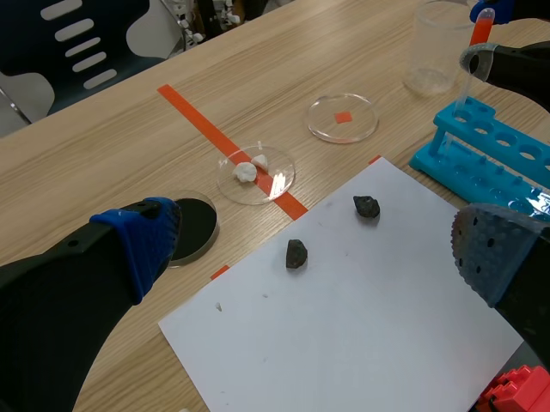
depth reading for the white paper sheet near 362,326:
0.287m
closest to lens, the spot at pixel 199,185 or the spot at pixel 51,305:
The spot at pixel 51,305
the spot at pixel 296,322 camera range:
0.292m
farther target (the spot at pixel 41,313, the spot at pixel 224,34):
The spot at pixel 224,34
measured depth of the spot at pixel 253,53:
0.546m
